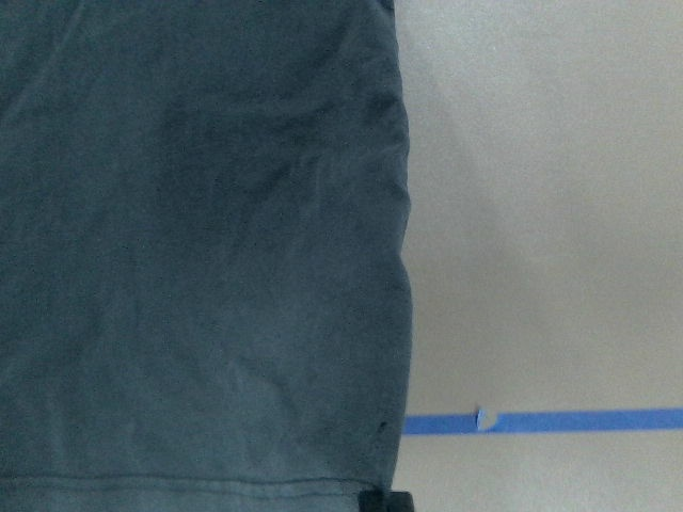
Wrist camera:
Q: Camera-to-spot at <624, 202> range? A rough figure will do. Tell me briefly.
A: Close to 24cm.
Q: Camera-to-spot at <73, 85> range? A rough figure will do. Tell me briefly.
A: Close to 27cm.
Q: Camera-to-spot at <171, 475> range? A rough figure will do. Tell me briefly.
A: Close to 23cm.
Q: Camera-to-spot at <322, 94> range? A rough figure will do. Tell me briefly.
A: Close to 25cm.
Q: Camera-to-spot at <481, 448> range? A rough figure will do. Tell me briefly.
A: Close to 24cm.
Q: Camera-to-spot at <477, 159> range? A rough figure will do. Tell me briefly.
A: Close to 25cm.
Q: Quick one: depth of the spot at <67, 170>? A rough figure will do. Tell me briefly.
A: The depth is 27cm.
Q: Could you tell me how far apart the spot at <624, 202> and the spot at <477, 159> really are? A rough figure will do. Tell me briefly.
A: They're about 7cm apart.
